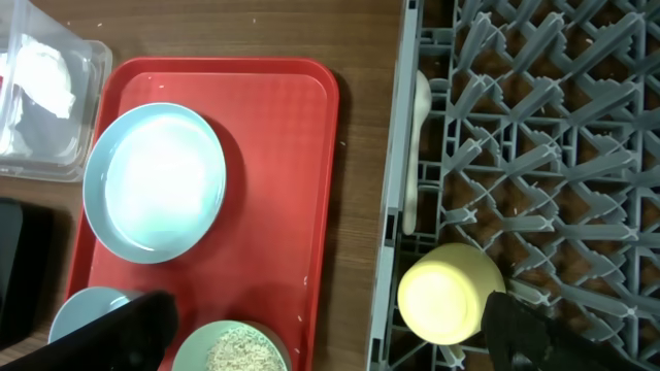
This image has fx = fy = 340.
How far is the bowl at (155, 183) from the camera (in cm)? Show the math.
True span ≈ 18.3 cm
Edges: (154, 103), (154, 263)
Span in pixels = 263 - 103 = 160 px
Depth = focal length · true span / span in pixels = 340 · 18.3 / 160 = 38.9 cm
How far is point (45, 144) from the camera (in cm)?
42.7
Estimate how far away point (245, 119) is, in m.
0.386
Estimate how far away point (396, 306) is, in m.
0.298
